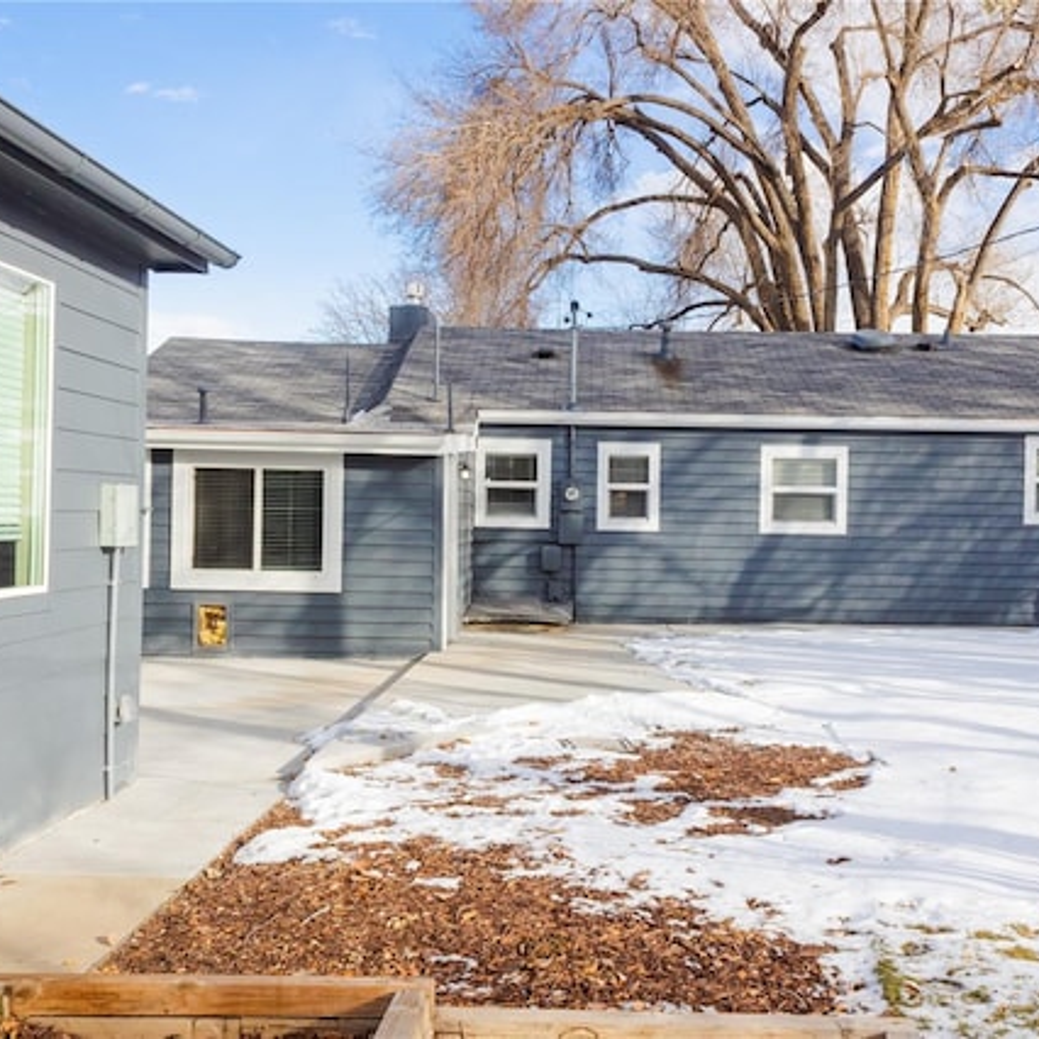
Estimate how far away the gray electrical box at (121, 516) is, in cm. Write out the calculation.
Opposite edges: (120, 482), (118, 549)
Physical size ~ 31.4 cm
Apparent size = sqrt((120 - 118)**2 + (549 - 482)**2) = 67 px
Focal length ~ 1170 px
Distance from the camera = focal length * physical size / apparent size = 1170 * 31.4 / 67 = 548.3 cm
